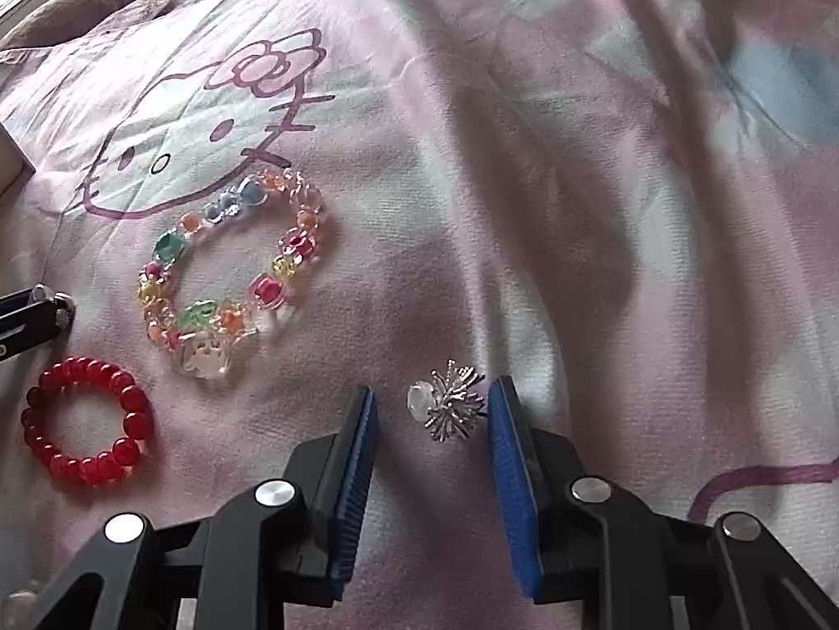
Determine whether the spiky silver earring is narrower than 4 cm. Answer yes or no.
yes
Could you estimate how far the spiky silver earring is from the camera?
roughly 11.7 cm
